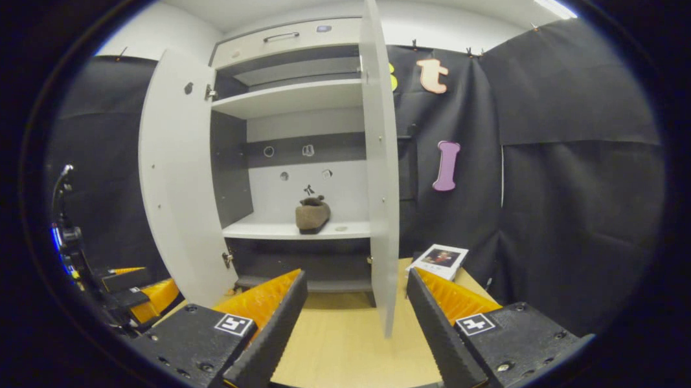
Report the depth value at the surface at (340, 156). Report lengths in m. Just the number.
0.798
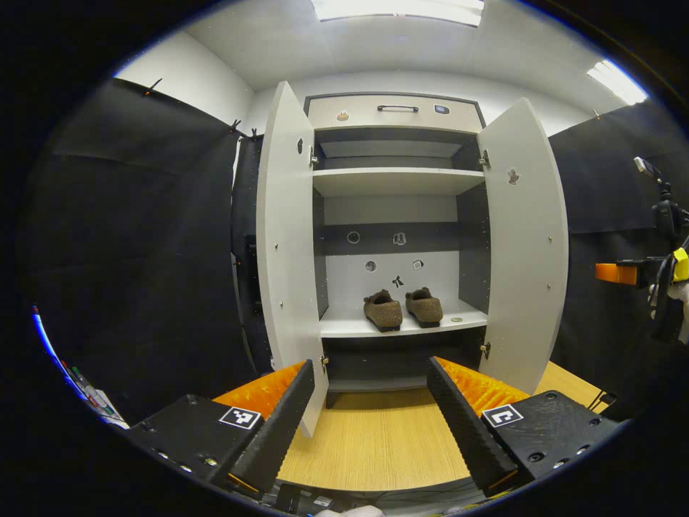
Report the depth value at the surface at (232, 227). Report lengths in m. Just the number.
1.127
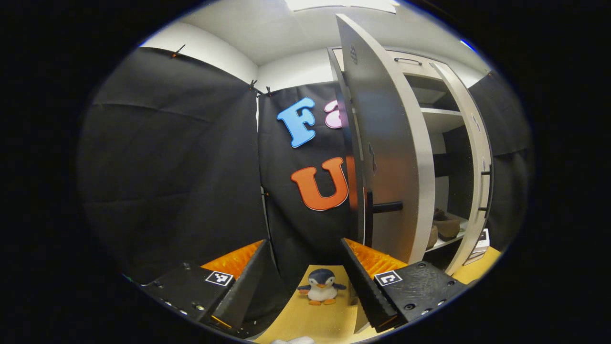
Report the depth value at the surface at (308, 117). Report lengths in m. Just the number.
0.955
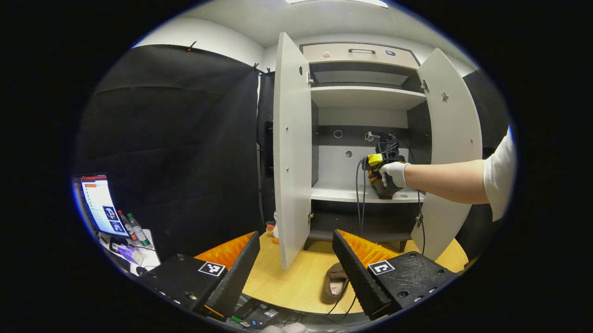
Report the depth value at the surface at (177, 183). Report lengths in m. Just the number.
0.596
